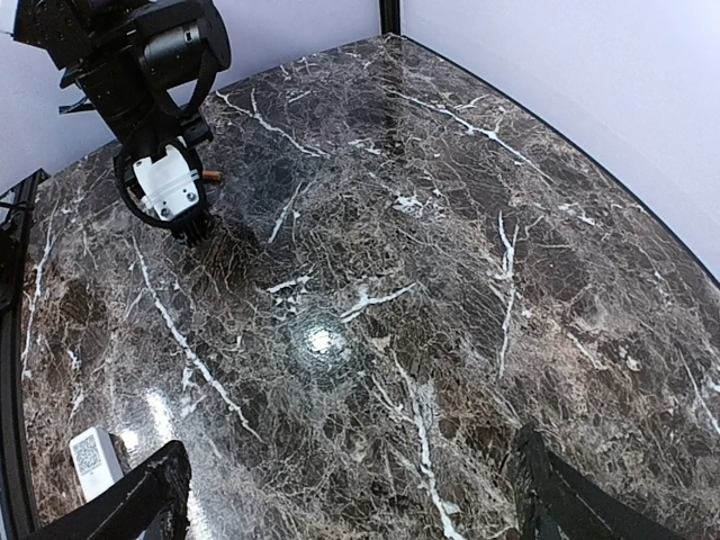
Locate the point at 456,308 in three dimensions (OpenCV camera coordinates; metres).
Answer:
(0.088, 0.031, 0.311)

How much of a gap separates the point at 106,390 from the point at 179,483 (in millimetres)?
277

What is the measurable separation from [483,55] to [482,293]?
0.419 m

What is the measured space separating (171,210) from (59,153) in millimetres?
470

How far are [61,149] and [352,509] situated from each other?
69.8 cm

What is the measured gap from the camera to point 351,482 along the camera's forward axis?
0.242 metres

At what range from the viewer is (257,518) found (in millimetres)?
230

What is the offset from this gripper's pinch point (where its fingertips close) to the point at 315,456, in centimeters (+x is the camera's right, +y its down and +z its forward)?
(-2.5, 8.1, 16.1)

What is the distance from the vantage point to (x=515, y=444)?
24.3cm

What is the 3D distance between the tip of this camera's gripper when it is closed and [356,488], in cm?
17.6

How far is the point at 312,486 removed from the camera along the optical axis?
0.242 meters

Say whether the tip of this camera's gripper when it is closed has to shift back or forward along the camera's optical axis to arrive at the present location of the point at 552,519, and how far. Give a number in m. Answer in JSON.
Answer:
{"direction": "back", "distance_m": 0.023}

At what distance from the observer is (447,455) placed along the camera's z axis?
0.807ft

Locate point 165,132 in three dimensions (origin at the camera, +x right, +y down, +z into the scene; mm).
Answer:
(-160, -121, 295)

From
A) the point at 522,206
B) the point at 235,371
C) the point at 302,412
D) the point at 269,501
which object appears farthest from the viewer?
the point at 522,206

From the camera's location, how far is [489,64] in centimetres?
51.3

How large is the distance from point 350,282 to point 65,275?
1.120 feet

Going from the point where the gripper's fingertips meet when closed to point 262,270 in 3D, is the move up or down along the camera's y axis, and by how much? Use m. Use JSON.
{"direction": "up", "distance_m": 0.052}

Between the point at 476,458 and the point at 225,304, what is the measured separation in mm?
244

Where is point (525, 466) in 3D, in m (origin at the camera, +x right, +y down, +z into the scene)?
(0.046, 0.051, 0.085)

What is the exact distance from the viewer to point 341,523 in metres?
0.225

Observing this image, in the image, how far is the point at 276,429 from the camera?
0.879 ft

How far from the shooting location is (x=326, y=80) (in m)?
0.541

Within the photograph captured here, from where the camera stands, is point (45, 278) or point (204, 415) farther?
point (45, 278)

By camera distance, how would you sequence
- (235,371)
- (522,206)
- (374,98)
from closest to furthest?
(235,371)
(522,206)
(374,98)

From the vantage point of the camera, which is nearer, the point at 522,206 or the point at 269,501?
the point at 269,501
